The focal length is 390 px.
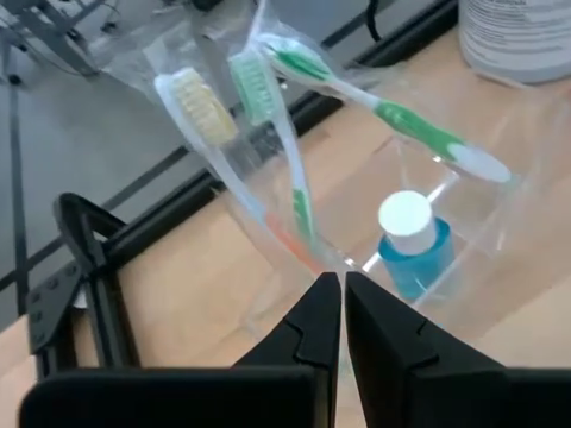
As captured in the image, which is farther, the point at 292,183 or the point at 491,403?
the point at 292,183

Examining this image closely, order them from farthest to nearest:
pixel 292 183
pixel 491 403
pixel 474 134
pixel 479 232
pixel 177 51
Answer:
pixel 474 134, pixel 479 232, pixel 292 183, pixel 177 51, pixel 491 403

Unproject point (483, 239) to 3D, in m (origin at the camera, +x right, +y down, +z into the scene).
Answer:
(0.123, 0.016, 0.234)

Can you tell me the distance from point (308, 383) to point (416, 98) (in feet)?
1.003

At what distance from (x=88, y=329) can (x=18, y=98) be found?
294.7cm

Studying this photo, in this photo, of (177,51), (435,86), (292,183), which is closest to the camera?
(177,51)

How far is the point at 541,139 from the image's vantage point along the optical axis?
9.72 inches

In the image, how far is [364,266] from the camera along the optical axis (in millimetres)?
255

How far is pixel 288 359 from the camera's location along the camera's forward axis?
2.36 inches

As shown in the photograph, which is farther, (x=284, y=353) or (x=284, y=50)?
(x=284, y=50)

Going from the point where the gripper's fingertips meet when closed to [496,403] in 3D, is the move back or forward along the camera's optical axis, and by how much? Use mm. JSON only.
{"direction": "back", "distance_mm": 73}

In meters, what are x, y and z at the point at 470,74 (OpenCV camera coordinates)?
(0.144, -0.109, 0.292)

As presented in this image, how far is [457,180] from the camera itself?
10.16 inches

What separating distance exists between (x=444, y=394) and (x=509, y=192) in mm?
232

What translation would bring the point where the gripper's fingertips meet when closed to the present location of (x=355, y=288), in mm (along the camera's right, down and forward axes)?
(2, -2, -17)

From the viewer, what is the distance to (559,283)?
207 mm

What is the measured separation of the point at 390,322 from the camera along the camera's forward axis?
73mm

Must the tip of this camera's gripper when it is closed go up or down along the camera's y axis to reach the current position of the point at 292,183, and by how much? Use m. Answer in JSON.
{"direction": "up", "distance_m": 0.034}

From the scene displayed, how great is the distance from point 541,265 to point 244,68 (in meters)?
0.196

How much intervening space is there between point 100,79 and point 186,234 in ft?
7.756

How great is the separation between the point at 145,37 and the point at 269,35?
4.6 cm

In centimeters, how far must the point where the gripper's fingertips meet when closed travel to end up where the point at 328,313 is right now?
3.1

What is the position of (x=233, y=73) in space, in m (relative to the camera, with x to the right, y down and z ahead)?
(-0.021, -0.057, 0.158)

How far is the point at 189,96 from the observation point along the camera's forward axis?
0.439 feet

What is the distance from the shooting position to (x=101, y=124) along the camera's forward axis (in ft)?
6.832

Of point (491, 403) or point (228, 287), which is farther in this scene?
point (228, 287)

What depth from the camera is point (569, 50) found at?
23.8 cm
